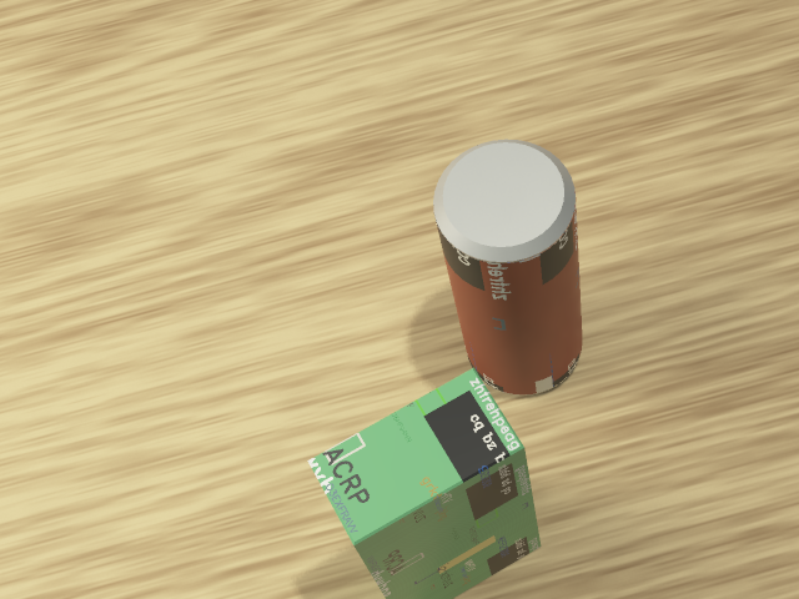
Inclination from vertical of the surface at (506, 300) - 0°
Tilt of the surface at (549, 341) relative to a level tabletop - 90°
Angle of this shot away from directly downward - 28°
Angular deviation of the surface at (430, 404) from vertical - 90°
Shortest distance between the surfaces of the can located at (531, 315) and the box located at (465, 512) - 1.5in
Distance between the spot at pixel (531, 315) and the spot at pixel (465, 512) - 3.4in
